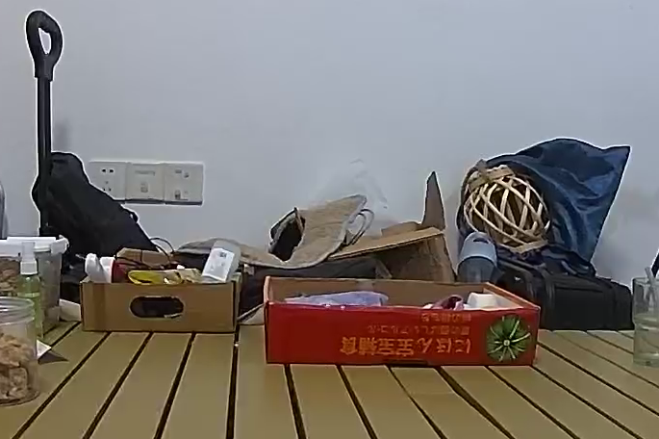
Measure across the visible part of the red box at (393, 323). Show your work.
Physical size ~ 32.5 cm
Edges: (263, 321), (538, 326)
Apparent size = sqrt((538 - 263)**2 + (326 - 321)**2) = 275 px
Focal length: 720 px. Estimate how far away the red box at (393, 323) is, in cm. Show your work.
Distance from the camera = focal length * physical size / apparent size = 720 * 32.5 / 275 = 85.1 cm
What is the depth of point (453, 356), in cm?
83.7
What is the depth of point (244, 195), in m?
1.563
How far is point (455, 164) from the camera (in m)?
1.617
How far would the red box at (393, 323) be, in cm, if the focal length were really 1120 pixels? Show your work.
Distance from the camera = focal length * physical size / apparent size = 1120 * 32.5 / 275 = 132.4 cm
